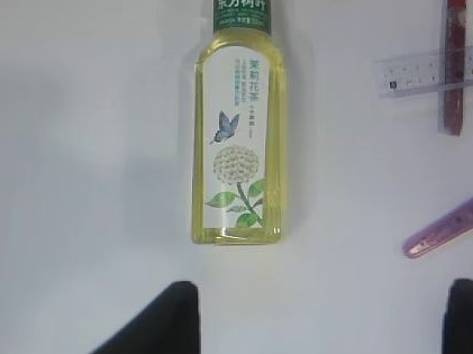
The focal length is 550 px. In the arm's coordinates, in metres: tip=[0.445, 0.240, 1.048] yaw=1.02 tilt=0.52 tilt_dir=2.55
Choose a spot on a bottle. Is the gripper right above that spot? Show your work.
Bottle: pixel (240, 124)
Going straight down, the gripper lands at: (306, 275)
Offset right in the picture ≈ -0.044 m
Offset up in the picture ≈ 0.096 m
Picture right, in the arm's axes = (cos(yaw), sin(yaw)) = (cos(1.02), sin(1.02)) = (0.523, 0.852)
Picture up, in the arm's axes = (-sin(yaw), cos(yaw)) = (-0.852, 0.523)
Move = offset right · picture right + offset up · picture up = -0.044 · (0.523, 0.852) + 0.096 · (-0.852, 0.523) = (-0.105, 0.013) m
New position = tip + move = (0.445, 0.240) + (-0.105, 0.013) = (0.340, 0.253) m
Distance to move = √((-0.105)² + 0.013²) = 0.106 m
Lined up (within 0.02 m)? 0.106 ≥ 0.02, so no
